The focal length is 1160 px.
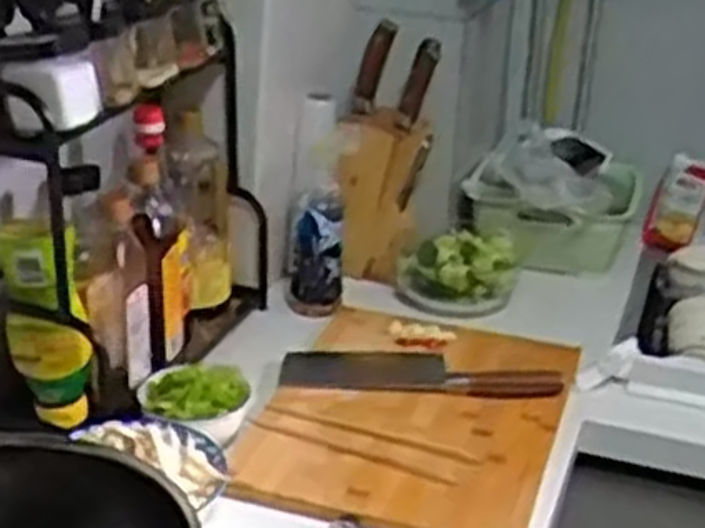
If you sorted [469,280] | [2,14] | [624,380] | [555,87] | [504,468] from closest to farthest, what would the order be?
[2,14]
[504,468]
[624,380]
[469,280]
[555,87]

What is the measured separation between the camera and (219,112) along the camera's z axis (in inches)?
52.59

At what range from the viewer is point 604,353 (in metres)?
1.34

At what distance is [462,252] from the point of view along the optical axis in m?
1.47

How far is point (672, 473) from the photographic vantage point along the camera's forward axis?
1.27 meters

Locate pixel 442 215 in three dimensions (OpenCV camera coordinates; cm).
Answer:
(11.7, -6.3, 152.1)

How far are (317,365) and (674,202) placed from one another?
2.022 ft

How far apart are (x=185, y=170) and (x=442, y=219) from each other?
0.36 metres

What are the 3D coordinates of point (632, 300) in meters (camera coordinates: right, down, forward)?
(0.351, 0.046, 1.463)

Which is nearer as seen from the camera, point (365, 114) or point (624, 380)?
point (624, 380)

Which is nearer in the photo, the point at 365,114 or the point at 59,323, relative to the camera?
the point at 59,323

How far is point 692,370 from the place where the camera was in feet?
4.36

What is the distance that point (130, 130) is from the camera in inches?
51.06

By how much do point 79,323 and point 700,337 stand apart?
77.5 cm

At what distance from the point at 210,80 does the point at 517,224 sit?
1.505 ft

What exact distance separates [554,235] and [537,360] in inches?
9.33

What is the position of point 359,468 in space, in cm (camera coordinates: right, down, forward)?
(0.7, 20.5, 115.1)

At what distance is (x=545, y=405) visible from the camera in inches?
49.00

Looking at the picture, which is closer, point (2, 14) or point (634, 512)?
point (2, 14)

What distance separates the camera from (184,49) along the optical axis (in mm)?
1200

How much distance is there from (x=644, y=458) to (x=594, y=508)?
4.56 inches

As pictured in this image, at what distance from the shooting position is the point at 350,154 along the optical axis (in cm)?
143.8

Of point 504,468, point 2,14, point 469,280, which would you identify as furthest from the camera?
point 469,280
